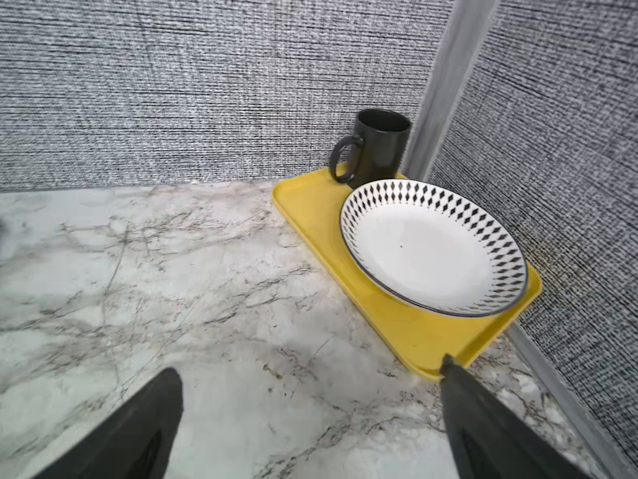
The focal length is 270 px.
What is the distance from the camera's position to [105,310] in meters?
0.247

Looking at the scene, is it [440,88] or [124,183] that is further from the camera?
[440,88]

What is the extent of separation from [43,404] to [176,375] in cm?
19.5

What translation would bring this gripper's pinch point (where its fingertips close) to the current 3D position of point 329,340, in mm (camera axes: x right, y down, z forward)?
(12, 39, 155)

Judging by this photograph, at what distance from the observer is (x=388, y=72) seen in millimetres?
385

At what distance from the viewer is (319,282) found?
29.5 cm

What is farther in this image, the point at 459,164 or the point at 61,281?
the point at 459,164

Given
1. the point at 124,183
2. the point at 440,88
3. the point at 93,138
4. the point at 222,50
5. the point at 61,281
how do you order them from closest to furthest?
1. the point at 61,281
2. the point at 222,50
3. the point at 93,138
4. the point at 124,183
5. the point at 440,88

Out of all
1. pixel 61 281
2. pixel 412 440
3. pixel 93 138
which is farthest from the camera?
pixel 93 138

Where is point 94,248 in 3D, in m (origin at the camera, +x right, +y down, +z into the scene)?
(-0.253, 0.009, 0.295)

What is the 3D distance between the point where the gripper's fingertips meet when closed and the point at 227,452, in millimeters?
142

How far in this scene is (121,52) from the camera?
11.66 inches

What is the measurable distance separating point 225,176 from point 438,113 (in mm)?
345

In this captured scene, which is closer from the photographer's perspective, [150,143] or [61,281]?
[61,281]

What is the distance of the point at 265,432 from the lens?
0.650 ft

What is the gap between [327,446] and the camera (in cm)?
19.7

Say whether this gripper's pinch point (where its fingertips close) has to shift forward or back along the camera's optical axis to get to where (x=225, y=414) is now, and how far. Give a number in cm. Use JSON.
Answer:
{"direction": "forward", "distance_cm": 10.7}

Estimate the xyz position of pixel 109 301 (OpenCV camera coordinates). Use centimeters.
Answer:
(-20.2, 5.6, 25.4)

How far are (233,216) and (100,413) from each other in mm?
219

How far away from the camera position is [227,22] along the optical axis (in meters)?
0.301

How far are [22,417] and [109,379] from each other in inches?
2.09

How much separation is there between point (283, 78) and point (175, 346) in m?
0.322

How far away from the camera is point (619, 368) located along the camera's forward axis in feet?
0.858

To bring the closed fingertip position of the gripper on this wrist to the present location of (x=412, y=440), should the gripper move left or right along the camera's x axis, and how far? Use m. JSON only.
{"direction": "right", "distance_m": 0.071}

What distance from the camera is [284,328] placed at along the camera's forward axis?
0.254 meters

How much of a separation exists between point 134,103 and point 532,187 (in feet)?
1.639

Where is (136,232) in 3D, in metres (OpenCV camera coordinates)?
(-0.221, -0.009, 0.316)
